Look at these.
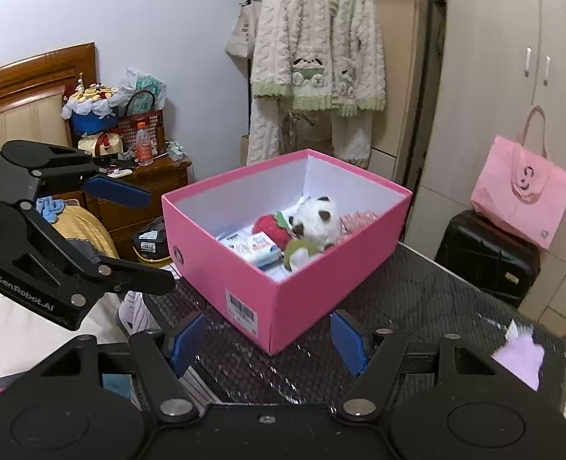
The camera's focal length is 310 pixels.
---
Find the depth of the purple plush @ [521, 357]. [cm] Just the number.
25.4
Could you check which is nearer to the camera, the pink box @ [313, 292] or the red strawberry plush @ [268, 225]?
pink box
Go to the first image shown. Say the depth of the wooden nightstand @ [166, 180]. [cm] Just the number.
115.5
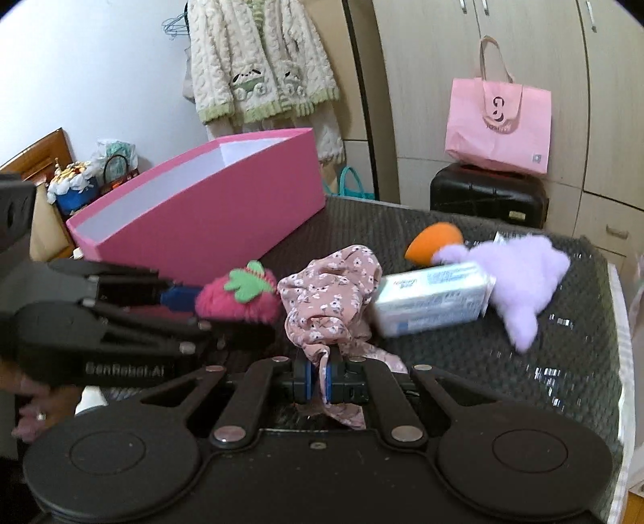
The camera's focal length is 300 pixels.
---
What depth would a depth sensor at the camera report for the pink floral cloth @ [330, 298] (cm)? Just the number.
14.5
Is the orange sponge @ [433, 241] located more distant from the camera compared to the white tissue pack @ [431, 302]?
Yes.
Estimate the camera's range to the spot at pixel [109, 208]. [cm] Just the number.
33.0
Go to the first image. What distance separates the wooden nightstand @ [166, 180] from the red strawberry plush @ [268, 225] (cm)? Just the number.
85.4
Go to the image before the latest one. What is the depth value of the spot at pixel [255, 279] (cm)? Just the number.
26.6
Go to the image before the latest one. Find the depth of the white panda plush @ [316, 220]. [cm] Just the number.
43.9
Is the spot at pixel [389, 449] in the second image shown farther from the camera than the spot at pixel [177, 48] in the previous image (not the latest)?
No.
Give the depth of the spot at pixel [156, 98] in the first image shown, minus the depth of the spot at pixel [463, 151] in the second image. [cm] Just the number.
47.6
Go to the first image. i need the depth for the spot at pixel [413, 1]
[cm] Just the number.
91.3
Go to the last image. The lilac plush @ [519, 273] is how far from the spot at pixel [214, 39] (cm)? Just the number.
107.4
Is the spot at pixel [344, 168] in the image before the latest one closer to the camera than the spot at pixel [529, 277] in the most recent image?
No.
